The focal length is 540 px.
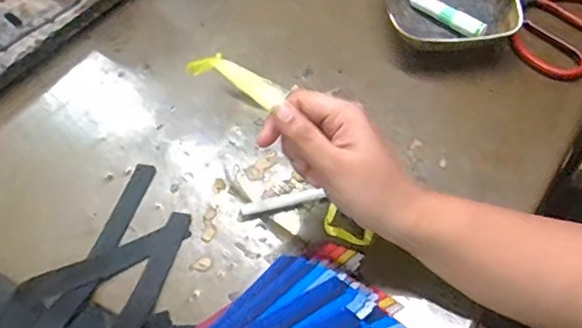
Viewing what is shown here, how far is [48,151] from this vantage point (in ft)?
1.58

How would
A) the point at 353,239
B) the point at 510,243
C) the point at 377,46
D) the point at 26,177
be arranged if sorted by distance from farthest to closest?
1. the point at 377,46
2. the point at 26,177
3. the point at 353,239
4. the point at 510,243

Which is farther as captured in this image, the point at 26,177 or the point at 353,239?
the point at 26,177

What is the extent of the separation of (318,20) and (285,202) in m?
0.22

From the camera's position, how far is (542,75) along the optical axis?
492mm

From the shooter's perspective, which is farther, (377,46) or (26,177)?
(377,46)

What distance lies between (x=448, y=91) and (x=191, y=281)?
0.28m

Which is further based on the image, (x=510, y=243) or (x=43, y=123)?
(x=43, y=123)

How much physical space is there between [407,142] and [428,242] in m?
0.13

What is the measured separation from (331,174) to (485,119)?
203 millimetres

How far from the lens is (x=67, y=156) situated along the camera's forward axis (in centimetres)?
47.7

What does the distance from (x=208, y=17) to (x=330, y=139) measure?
270 millimetres

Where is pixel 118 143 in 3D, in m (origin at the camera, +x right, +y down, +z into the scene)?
(-0.148, -0.020, 0.484)

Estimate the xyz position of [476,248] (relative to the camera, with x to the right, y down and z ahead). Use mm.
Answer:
(123, 55, 351)

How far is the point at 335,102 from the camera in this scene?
0.35m

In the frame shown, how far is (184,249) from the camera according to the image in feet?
1.41

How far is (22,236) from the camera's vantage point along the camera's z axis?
0.44m

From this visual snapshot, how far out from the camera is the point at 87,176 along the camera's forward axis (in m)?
0.47

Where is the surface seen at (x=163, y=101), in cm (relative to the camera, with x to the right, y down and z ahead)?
(-11.6, -5.9, 50.7)

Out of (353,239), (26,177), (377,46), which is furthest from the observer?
(377,46)

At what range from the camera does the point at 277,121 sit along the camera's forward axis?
34.8 centimetres

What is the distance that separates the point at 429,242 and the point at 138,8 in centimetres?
39.3

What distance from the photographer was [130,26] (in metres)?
0.55
